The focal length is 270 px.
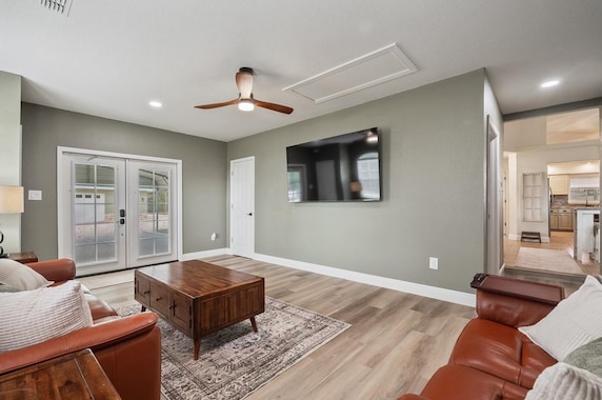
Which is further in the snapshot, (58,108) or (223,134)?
(223,134)

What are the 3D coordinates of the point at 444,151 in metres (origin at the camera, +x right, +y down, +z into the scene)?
(1.66, -0.56, 3.20)

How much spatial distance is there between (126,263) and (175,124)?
2547 mm

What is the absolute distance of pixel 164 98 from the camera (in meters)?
3.60

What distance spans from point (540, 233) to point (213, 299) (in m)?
9.20

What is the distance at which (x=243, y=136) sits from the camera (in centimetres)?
564

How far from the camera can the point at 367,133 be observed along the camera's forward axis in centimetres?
368

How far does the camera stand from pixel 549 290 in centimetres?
163

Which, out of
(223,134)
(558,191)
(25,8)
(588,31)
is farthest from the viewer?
(558,191)

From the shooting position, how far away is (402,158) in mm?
3529

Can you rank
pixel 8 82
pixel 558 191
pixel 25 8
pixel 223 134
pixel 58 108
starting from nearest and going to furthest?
pixel 25 8 → pixel 8 82 → pixel 58 108 → pixel 223 134 → pixel 558 191

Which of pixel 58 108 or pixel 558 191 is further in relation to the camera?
pixel 558 191

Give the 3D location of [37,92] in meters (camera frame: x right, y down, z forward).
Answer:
(-3.28, -1.34, 3.32)

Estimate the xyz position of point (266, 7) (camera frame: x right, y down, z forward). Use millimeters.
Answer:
(-251, -1380, 1985)

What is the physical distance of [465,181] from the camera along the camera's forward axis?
3040 millimetres

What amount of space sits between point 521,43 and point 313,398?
3294 mm

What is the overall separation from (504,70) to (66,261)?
4.86 metres

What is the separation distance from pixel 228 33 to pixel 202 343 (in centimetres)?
256

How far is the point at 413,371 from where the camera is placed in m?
1.84

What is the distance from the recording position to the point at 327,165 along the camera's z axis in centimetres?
415

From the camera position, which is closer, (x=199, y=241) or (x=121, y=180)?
(x=121, y=180)

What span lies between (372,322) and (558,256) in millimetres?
5348

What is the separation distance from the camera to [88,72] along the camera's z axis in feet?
9.41
